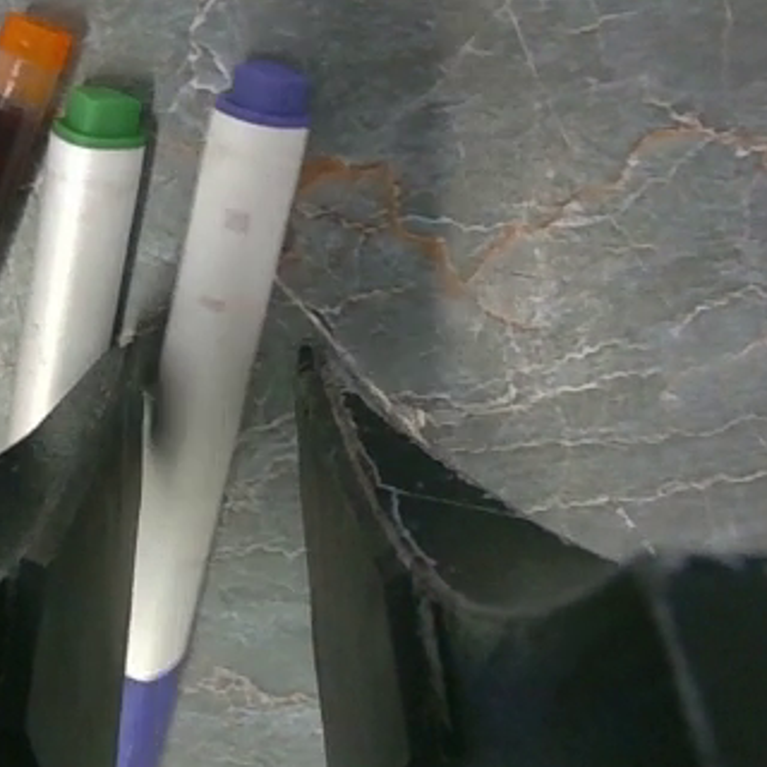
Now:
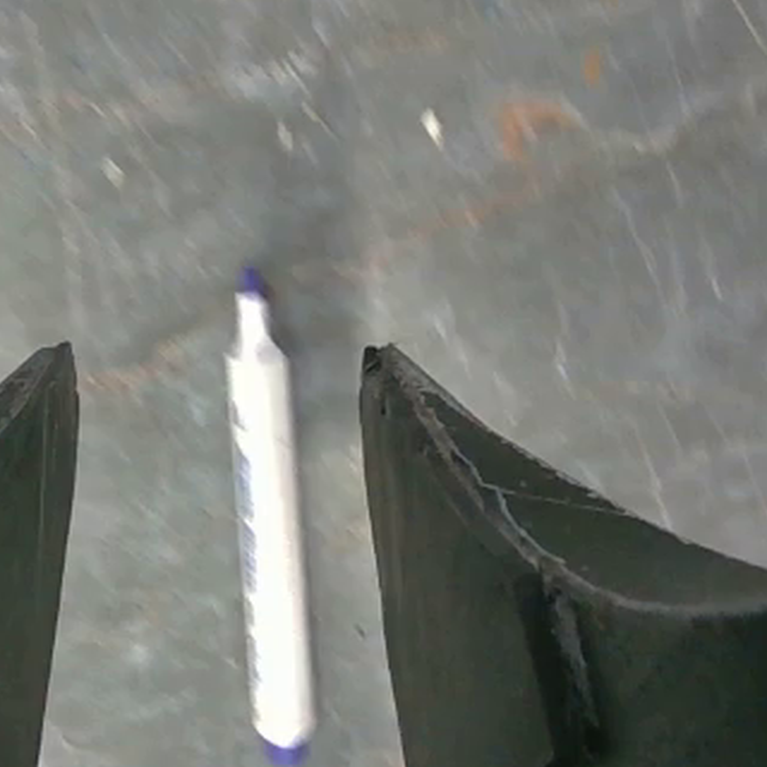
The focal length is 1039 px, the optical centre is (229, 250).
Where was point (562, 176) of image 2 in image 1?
out of view
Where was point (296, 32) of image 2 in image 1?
out of view
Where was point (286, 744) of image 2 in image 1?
out of view
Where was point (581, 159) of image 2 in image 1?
out of view
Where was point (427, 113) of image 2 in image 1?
out of view
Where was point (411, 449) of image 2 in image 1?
on the gripper
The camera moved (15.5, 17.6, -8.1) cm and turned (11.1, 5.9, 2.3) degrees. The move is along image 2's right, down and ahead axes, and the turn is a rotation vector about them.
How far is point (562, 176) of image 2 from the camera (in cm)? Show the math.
Match in image 1: out of view, so can't triangulate
Depth ≈ 23.3 cm
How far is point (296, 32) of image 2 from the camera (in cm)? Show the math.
Match in image 1: out of view, so can't triangulate
Depth ≈ 23.2 cm
